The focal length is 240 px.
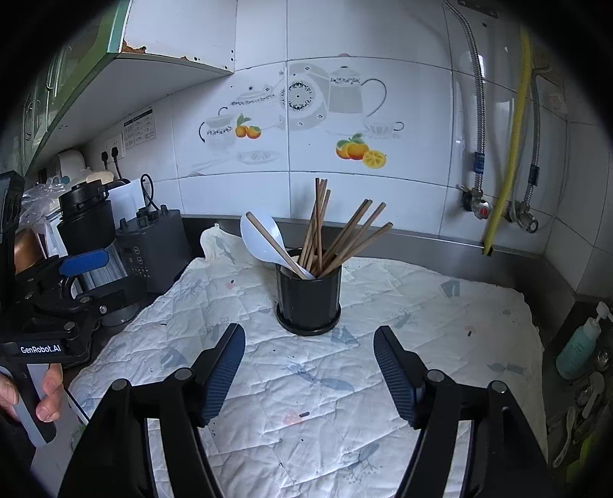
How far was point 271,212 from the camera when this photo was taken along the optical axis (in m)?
0.523

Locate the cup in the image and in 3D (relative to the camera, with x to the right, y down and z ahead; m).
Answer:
(308, 297), at (0.001, 0.047, 0.335)

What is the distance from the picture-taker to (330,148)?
418 mm

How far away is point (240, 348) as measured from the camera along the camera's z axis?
111mm

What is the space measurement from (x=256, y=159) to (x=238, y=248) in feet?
0.703

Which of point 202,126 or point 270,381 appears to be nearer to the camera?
point 270,381

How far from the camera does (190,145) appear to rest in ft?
1.577

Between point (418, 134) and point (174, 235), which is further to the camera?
point (174, 235)

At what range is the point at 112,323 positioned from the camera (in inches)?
14.46

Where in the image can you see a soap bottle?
[579, 341]

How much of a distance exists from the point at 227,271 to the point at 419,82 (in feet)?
1.895

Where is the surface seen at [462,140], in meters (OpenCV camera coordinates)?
(0.295, -0.238, 0.331)

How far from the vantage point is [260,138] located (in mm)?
438

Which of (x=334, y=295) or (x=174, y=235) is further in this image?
(x=174, y=235)

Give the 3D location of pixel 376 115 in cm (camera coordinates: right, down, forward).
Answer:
(12.7, -27.8, 36.1)

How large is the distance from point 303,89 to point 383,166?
0.222 m

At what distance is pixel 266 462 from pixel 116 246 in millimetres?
468

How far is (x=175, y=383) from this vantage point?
0.223 feet

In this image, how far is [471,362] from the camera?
28.7 centimetres
